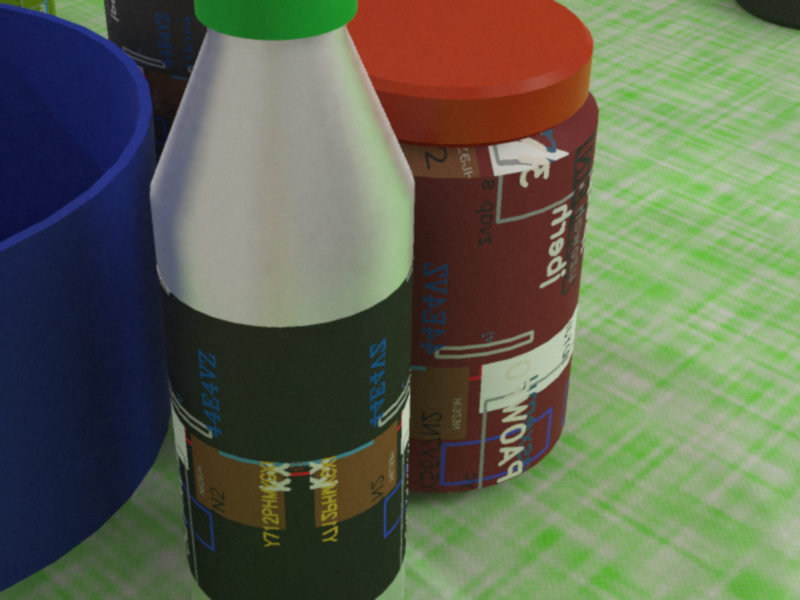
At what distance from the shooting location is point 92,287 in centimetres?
31.2

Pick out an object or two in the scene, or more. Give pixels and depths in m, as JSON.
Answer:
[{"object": "jar", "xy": [487, 221], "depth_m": 0.306}]

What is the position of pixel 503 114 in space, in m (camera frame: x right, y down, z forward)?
(0.023, -0.041, 0.295)

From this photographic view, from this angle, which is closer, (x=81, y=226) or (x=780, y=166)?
(x=81, y=226)

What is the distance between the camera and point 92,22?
0.624m

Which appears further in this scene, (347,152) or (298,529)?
(298,529)

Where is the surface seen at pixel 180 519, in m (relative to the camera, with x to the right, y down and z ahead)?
(-0.058, 0.058, 0.351)

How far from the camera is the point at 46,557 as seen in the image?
334mm

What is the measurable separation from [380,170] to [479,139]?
0.166ft

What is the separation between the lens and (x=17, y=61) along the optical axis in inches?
15.74

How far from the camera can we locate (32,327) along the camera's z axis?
298 millimetres

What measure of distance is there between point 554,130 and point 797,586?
0.132 meters

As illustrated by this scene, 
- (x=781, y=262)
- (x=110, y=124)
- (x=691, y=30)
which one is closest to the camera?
(x=110, y=124)

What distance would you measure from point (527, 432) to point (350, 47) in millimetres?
139

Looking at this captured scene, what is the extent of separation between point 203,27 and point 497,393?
0.139 metres

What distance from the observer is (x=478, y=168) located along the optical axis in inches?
11.78

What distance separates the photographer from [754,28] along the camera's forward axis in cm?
63.1

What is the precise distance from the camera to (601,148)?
1.731 feet
